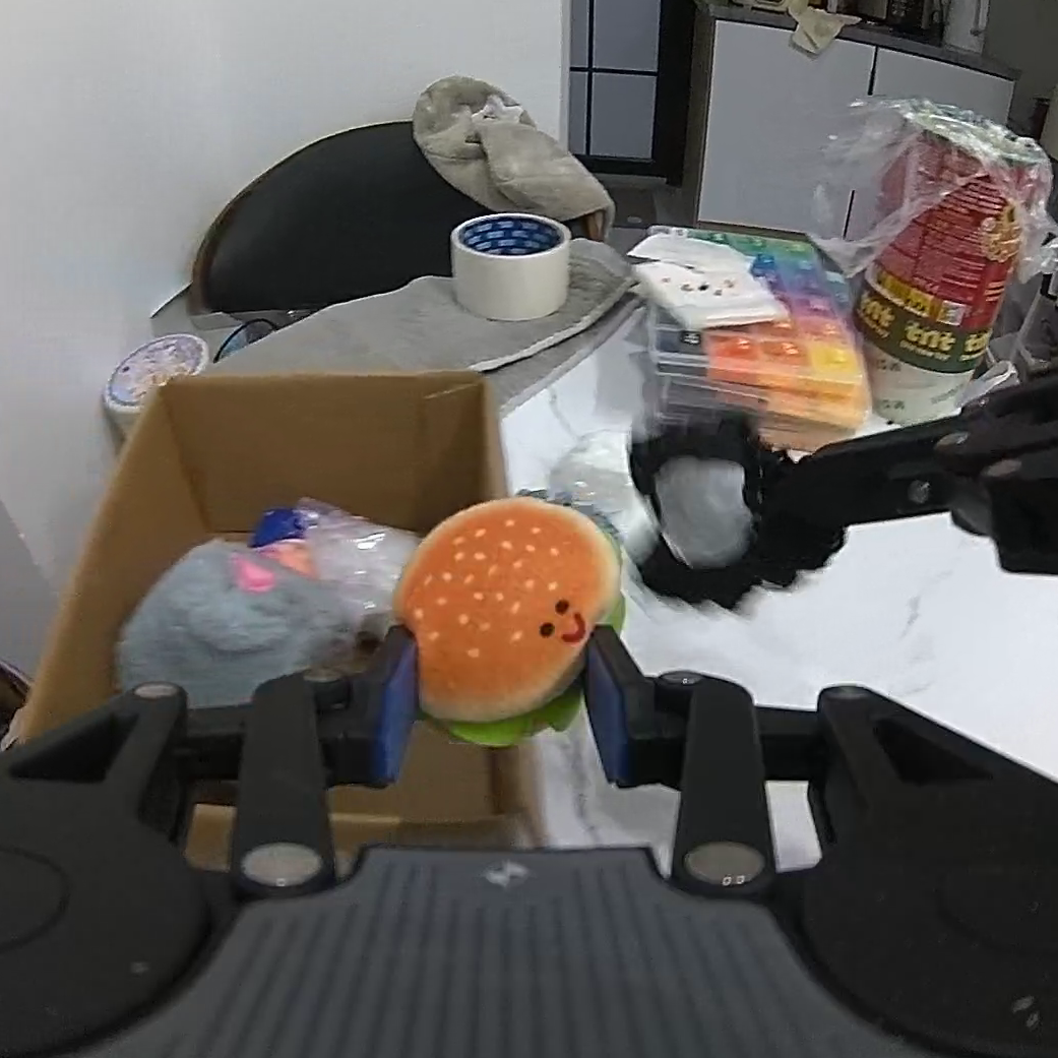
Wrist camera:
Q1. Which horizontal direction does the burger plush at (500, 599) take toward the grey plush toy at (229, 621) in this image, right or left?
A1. Left

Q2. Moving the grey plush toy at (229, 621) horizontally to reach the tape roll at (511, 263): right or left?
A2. Right

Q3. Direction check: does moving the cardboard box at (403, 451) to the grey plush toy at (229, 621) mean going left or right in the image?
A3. Left

